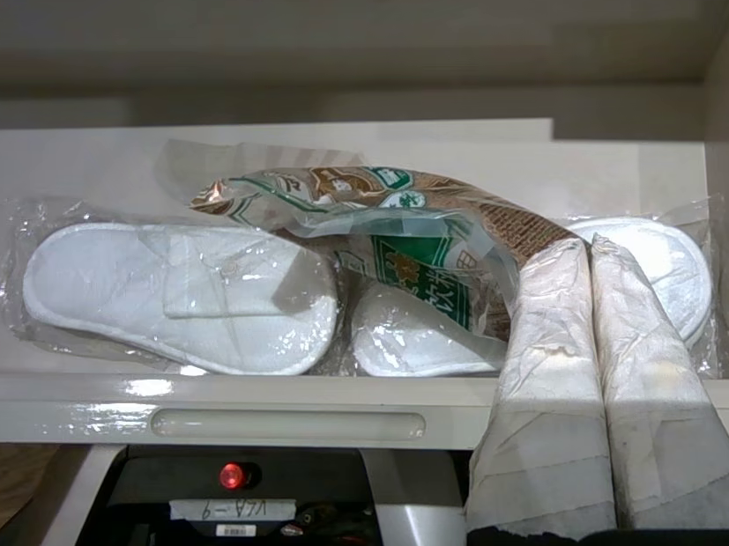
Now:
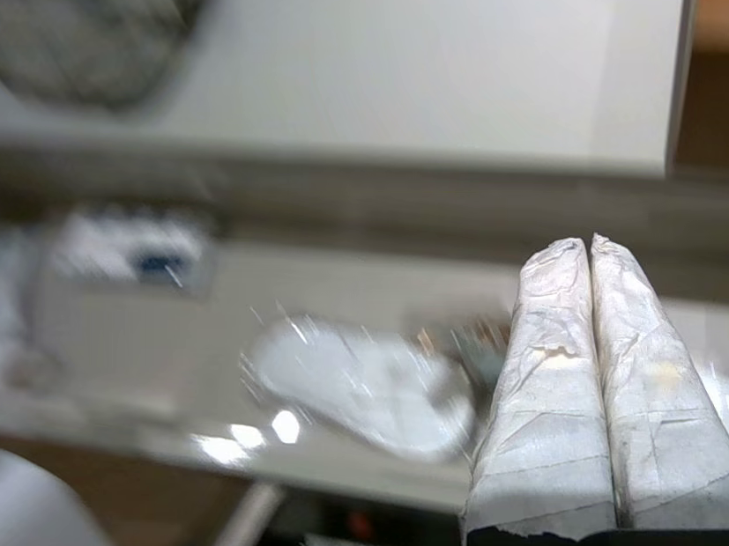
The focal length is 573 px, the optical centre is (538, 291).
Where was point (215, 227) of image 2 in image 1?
out of view
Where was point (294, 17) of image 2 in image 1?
out of view
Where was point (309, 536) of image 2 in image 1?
[176, 504]
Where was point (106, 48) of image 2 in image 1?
out of view
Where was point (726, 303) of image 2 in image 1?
[663, 136]
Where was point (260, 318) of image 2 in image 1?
[26, 228]
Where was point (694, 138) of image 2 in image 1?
out of view
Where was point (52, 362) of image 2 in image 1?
out of view
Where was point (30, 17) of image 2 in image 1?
out of view
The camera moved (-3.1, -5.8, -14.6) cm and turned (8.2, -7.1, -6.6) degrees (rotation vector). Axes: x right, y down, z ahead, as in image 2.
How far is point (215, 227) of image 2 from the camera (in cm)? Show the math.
In image 1: out of view, so can't triangulate
Depth by eye ~ 72.2 cm
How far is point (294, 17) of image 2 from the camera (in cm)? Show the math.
In image 1: out of view, so can't triangulate
Depth by eye ~ 55.6 cm
